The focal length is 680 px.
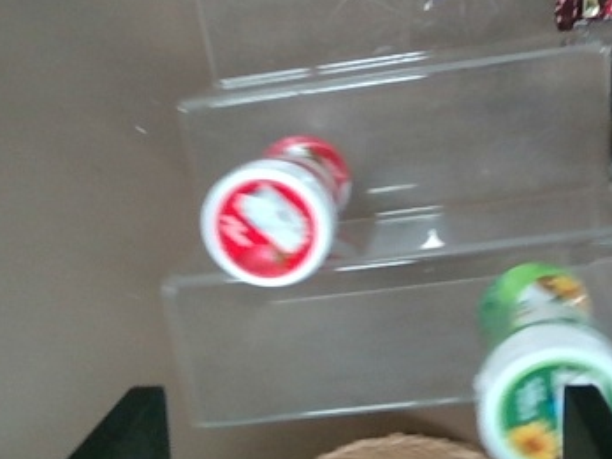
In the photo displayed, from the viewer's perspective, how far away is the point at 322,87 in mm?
449

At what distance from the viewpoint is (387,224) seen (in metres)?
0.438

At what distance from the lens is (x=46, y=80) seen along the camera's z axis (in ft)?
1.599

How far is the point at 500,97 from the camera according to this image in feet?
1.399

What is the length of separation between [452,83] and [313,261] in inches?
7.50

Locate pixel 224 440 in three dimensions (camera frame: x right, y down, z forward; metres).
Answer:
(-0.059, 0.160, 0.550)

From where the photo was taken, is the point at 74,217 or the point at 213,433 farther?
the point at 213,433

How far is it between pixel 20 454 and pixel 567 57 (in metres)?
0.513

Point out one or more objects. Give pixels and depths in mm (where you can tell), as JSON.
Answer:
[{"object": "green gum", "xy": [553, 378]}, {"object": "red gum", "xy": [271, 215], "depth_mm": 300}]

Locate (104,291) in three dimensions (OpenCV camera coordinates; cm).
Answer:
(-14.4, 4.3, 52.9)

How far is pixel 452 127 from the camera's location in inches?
17.28

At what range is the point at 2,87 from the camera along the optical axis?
495 millimetres

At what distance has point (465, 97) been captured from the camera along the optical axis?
1.415 feet

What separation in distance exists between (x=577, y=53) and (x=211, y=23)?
24.1 cm

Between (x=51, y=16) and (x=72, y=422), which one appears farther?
(x=72, y=422)

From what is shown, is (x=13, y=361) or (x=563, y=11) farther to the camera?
(x=13, y=361)

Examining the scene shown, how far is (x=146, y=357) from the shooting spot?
54.0 cm

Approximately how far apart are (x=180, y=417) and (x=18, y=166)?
8.68 inches
